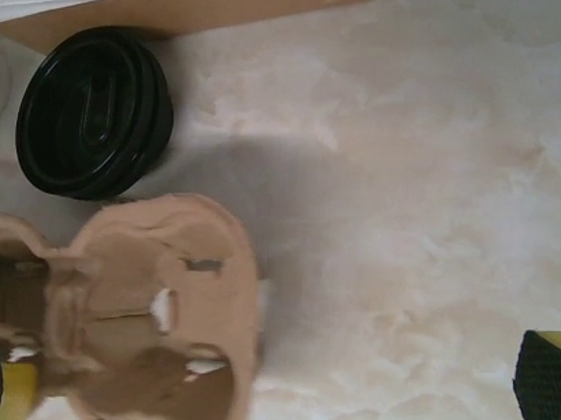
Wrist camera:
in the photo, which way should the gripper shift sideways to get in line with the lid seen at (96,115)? left
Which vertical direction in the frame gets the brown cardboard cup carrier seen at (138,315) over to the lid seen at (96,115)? up
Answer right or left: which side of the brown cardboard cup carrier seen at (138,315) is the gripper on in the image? right
